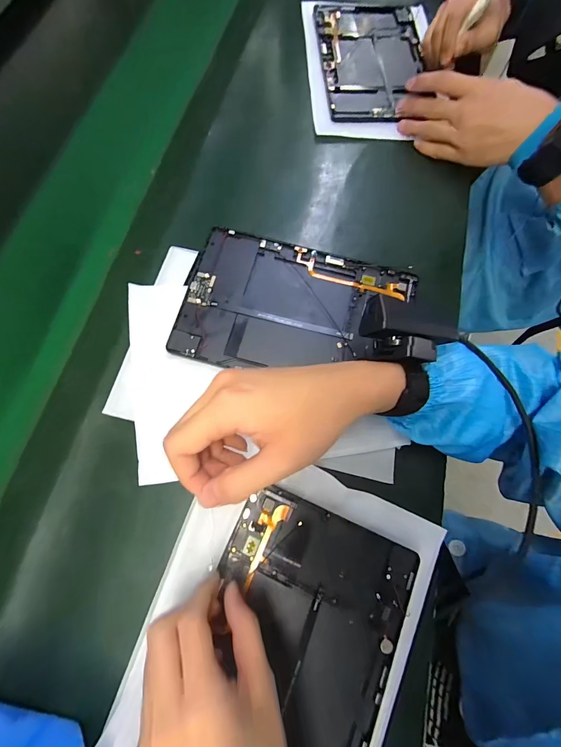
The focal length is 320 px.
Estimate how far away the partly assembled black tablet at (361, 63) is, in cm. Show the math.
Edges: (368, 6), (368, 122)
True size ≈ 16.9 cm
Apparent size = 122 − 6 = 116 px
Distance = focal length × true size / apparent size = 320 × 16.9 / 116 = 46.6 cm
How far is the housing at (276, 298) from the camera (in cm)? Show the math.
Edges: (201, 250), (406, 301)
True size ≈ 22.1 cm
Apparent size = √((406 − 201)² + (301 − 250)²) = 211 px
Distance = focal length × true size / apparent size = 320 × 22.1 / 211 = 33.5 cm
